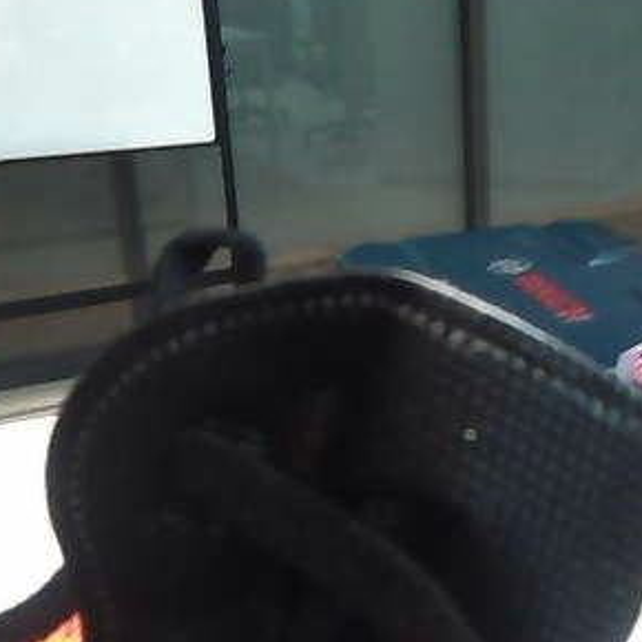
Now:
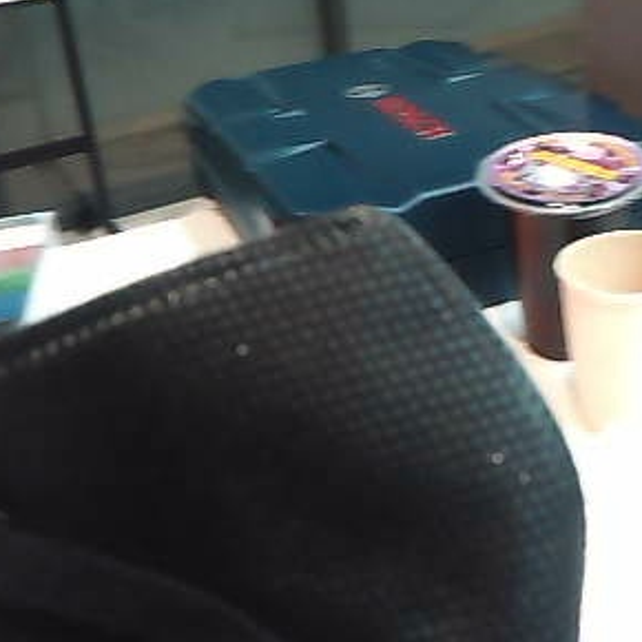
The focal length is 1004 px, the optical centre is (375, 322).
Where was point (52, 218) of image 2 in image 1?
hidden
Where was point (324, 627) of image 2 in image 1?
moved
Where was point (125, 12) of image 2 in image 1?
[281, 156]
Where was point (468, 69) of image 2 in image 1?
[610, 253]
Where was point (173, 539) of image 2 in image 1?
moved
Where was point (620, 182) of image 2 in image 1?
out of view
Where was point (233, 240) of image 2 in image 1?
hidden
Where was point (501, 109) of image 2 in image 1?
out of view
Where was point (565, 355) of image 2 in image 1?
out of view
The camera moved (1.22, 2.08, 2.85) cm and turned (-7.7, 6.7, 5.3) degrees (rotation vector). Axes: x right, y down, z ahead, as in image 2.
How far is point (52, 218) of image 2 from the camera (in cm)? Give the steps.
Match in image 1: hidden, so can't triangulate
Depth by eye ≈ 75.8 cm
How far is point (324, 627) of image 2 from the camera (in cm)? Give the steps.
Match in image 1: it moved, so can't triangulate
Depth by eye ≈ 9.0 cm
